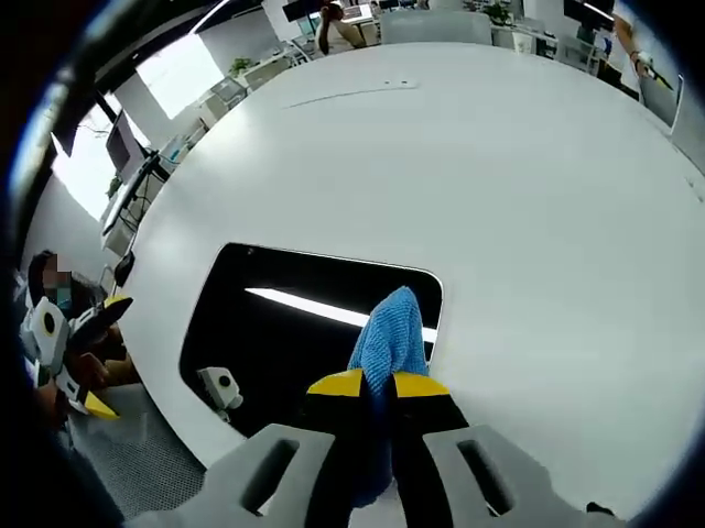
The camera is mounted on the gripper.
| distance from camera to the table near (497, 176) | 0.178 metres |
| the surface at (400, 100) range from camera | 0.290 metres |
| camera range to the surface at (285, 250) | 0.193 metres |
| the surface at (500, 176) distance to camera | 0.177 metres |
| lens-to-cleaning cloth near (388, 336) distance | 0.105 metres |
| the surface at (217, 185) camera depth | 0.315 metres |
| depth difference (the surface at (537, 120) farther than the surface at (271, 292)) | 0.031 metres |
